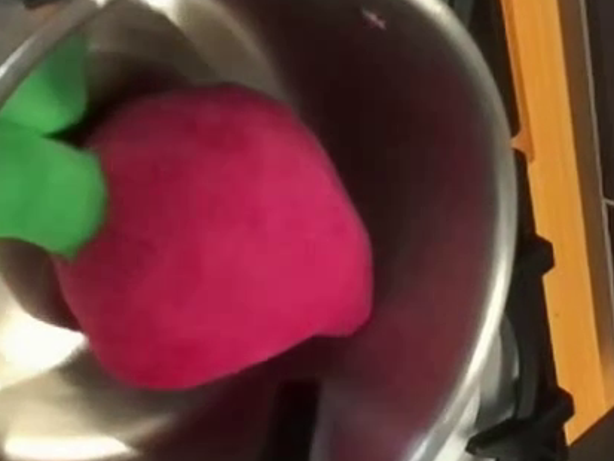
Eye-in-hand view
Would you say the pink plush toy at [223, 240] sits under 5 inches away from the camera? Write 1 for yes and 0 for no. 0
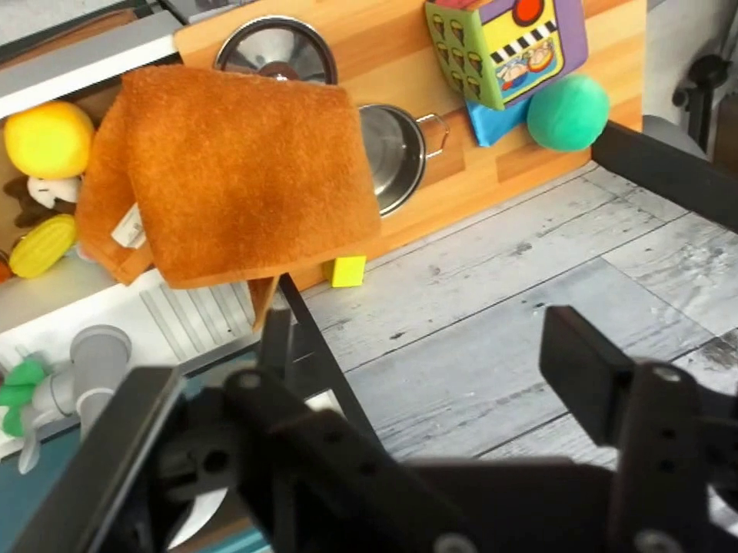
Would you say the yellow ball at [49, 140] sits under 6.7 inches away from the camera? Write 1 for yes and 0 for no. 0
